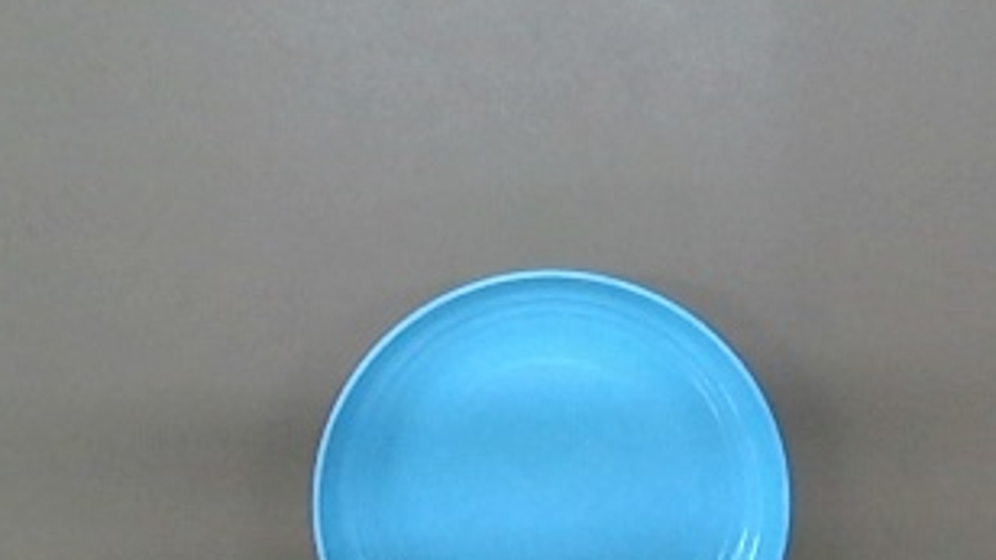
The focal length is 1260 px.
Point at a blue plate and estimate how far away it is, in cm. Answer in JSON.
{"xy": [554, 464], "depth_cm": 53.6}
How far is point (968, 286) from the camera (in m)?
0.535
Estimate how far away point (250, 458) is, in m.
0.541
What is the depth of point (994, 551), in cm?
54.7
